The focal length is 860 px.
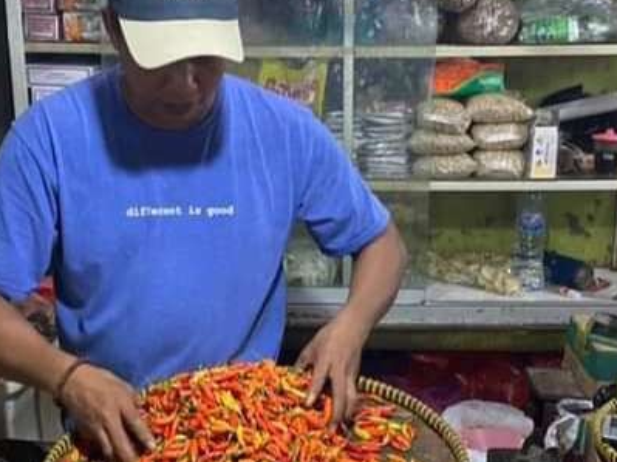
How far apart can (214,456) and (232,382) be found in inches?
6.8

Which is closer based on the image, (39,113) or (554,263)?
(39,113)

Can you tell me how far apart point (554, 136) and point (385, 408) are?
1.99 meters

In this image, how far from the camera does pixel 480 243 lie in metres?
3.73

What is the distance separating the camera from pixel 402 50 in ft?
10.3

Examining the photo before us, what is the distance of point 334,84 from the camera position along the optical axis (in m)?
3.17

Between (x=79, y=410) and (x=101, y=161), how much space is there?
0.52 metres

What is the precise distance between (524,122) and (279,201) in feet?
5.83

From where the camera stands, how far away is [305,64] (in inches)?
125

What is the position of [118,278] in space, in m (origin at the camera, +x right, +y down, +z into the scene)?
(-0.37, 0.09, 1.68)

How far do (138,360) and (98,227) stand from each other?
29 centimetres

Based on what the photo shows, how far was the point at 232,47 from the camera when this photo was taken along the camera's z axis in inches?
59.7

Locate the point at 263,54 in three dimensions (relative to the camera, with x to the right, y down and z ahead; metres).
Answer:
(-0.16, -0.64, 3.16)

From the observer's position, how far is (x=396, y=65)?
10.4 ft

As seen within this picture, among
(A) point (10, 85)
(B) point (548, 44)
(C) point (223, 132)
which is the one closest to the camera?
(C) point (223, 132)

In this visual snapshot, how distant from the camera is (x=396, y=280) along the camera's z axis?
1.84 metres

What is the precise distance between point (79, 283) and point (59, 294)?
0.27 ft

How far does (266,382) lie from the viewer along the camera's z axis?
1451 millimetres

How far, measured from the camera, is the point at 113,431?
4.24 feet

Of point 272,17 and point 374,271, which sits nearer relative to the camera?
point 374,271

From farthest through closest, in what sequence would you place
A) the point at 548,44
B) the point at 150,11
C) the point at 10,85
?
the point at 10,85 > the point at 548,44 > the point at 150,11

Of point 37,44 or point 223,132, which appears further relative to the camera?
point 37,44

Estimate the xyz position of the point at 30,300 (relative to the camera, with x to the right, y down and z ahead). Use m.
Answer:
(-0.88, 0.22, 2.69)
